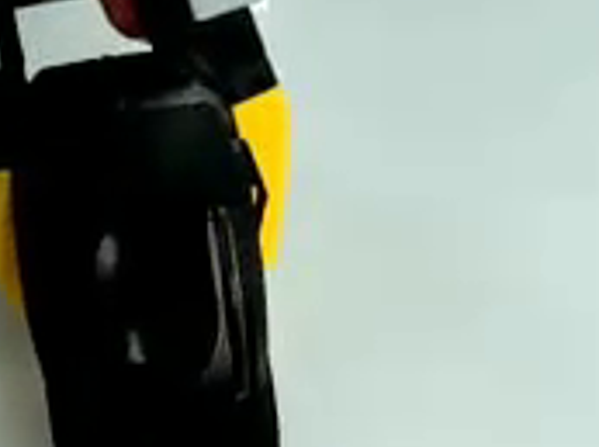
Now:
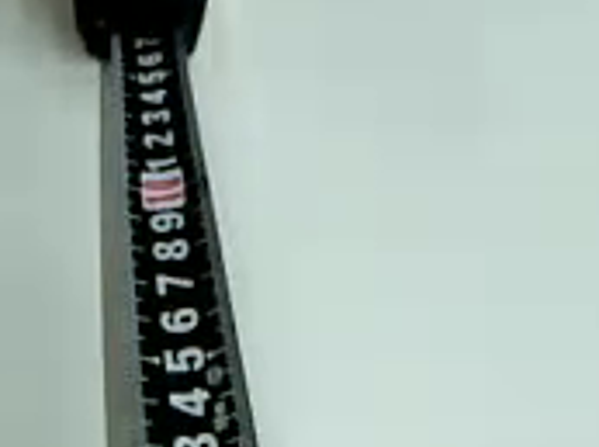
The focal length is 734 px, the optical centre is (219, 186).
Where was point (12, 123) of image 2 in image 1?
out of view
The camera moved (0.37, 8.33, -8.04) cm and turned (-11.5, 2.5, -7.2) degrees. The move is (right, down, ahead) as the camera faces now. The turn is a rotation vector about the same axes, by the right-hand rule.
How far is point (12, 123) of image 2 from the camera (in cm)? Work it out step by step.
Same point in image 1: out of view, so can't triangulate
Depth: about 21.1 cm
